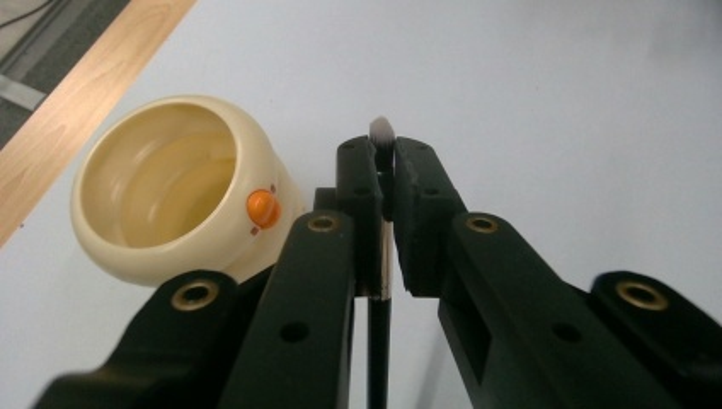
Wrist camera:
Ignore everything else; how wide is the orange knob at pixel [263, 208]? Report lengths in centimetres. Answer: 1.5 centimetres
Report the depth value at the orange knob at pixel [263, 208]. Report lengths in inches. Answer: 6.8 inches
